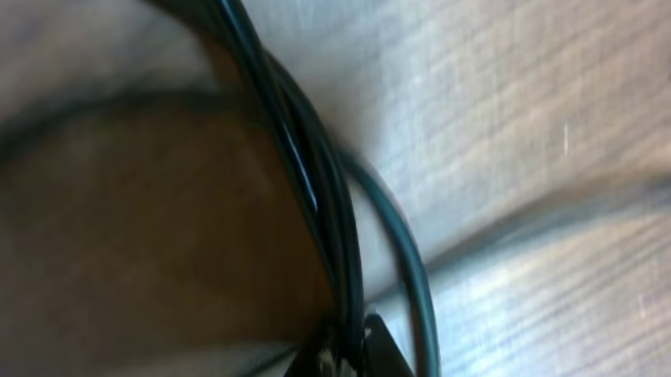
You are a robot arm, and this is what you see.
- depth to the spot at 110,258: 3.6 inches.
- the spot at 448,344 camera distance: 4.2 inches.
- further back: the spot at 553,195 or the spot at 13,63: The spot at 553,195.
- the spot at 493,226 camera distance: 4.0 inches.
